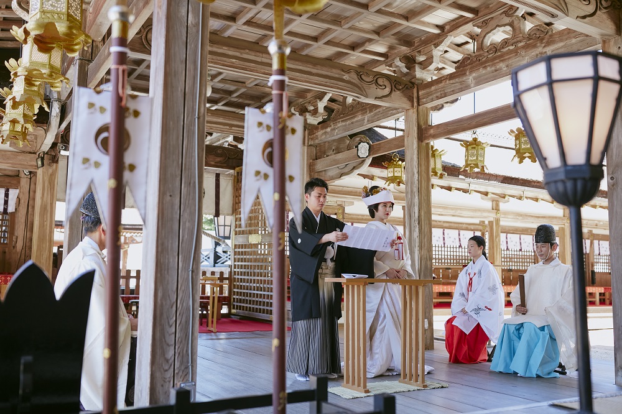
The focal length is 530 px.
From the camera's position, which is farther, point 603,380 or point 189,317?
point 603,380

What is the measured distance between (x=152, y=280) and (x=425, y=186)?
173 inches

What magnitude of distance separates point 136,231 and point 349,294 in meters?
9.41

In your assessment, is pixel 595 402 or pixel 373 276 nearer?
pixel 595 402

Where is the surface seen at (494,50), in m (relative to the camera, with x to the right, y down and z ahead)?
(1.89, -1.62, 5.48)

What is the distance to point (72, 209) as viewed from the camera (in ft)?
5.08

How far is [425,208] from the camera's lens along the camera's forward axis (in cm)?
622

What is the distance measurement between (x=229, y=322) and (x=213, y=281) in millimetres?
759

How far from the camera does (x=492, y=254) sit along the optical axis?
45.9 ft

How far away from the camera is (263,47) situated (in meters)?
5.55

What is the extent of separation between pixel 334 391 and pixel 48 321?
2.61 m

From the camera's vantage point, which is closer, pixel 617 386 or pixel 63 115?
pixel 617 386

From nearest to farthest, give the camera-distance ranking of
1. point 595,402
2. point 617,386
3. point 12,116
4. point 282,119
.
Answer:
point 282,119 → point 595,402 → point 617,386 → point 12,116

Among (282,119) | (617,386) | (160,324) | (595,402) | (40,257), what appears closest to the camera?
(282,119)

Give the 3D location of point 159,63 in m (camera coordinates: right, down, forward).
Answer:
(-0.72, -0.68, 2.53)

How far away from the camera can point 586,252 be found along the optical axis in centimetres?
1625

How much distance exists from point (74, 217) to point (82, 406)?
347cm

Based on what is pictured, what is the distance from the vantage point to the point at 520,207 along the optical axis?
14.5 m

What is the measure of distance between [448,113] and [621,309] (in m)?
6.63

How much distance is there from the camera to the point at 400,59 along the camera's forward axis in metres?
6.39

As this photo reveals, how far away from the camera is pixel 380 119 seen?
7.00 meters

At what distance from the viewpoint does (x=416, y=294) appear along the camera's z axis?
397cm

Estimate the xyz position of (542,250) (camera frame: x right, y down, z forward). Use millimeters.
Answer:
(2154, 403, 4965)
